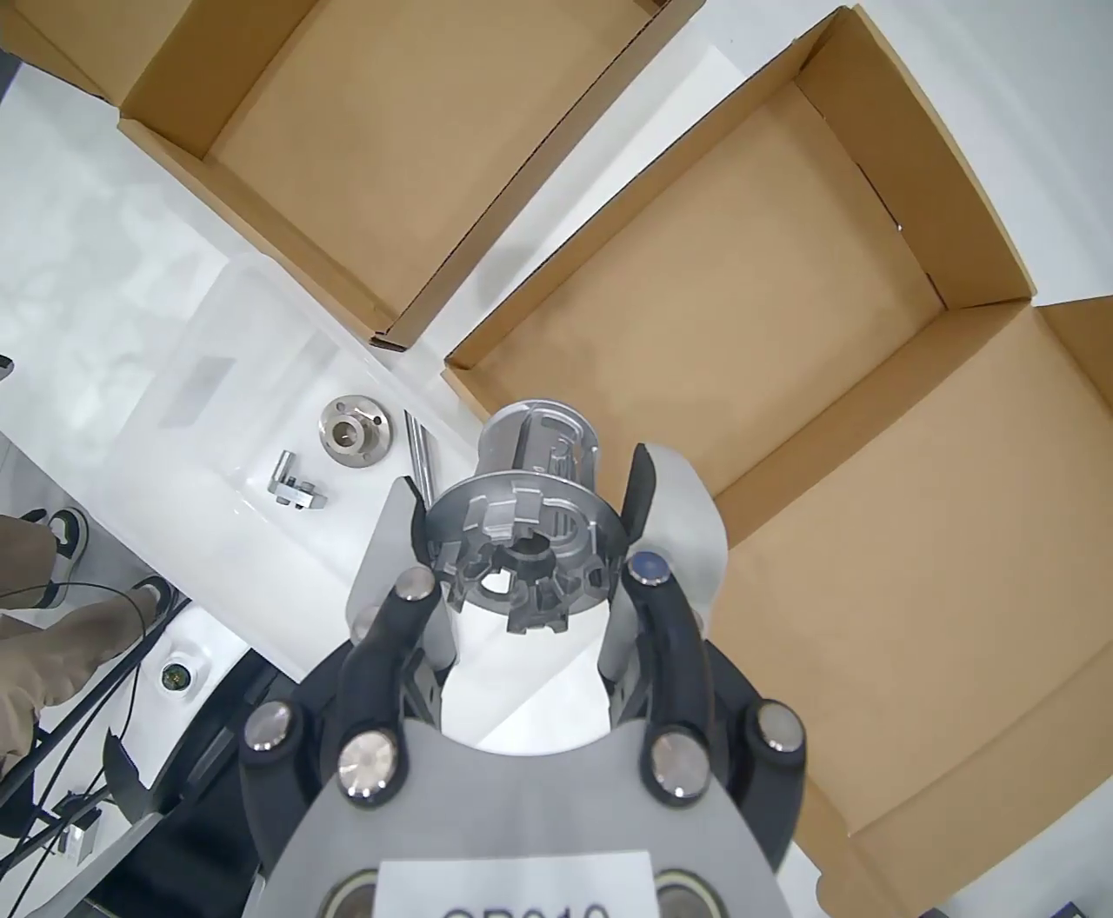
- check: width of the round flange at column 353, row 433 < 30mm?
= no
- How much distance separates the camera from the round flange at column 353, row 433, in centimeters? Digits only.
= 32.5
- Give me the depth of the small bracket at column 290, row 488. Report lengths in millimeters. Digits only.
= 323
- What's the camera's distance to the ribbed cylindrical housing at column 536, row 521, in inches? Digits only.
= 4.1
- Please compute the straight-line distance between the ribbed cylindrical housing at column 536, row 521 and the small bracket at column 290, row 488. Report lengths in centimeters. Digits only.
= 29.4
